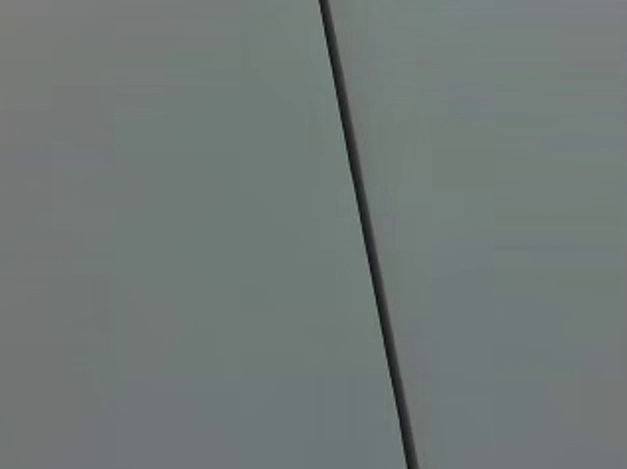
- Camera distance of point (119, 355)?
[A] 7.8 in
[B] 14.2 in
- B
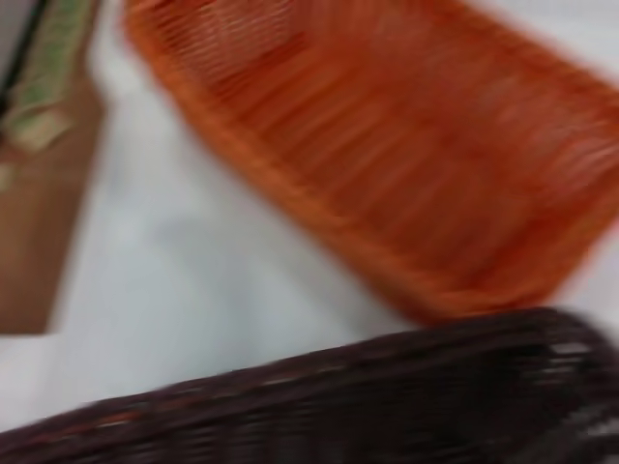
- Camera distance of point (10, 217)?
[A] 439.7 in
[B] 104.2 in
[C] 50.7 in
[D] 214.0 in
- C
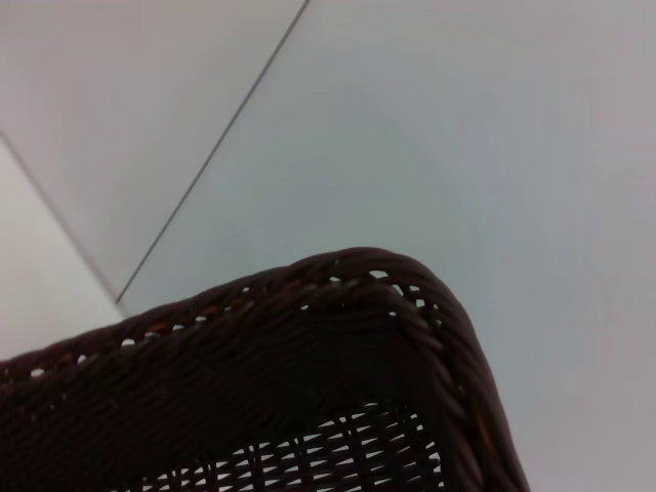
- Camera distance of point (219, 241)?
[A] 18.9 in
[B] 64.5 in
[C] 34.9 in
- A
